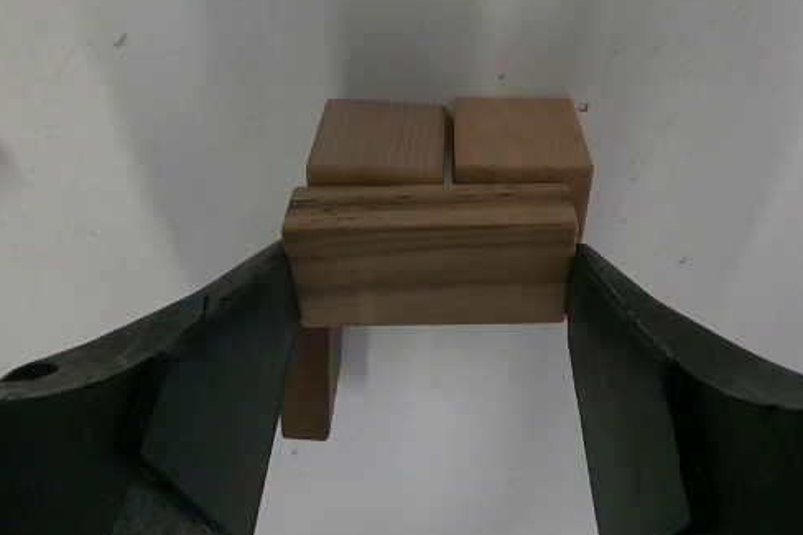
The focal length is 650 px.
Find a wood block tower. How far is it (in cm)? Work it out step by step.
Pixel: (520, 139)
Opposite edges: (290, 269), (568, 269)
Span in pixels = 568 − 290 = 278 px
Actual span ≈ 5.7 cm
Distance from the camera = focal length × actual span ÷ span in pixels = 650 × 5.7 ÷ 278 = 13.3 cm
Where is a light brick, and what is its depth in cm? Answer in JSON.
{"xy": [428, 254], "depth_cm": 13.1}
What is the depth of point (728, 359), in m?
0.082
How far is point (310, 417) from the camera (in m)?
0.191
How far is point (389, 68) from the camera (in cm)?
15.5
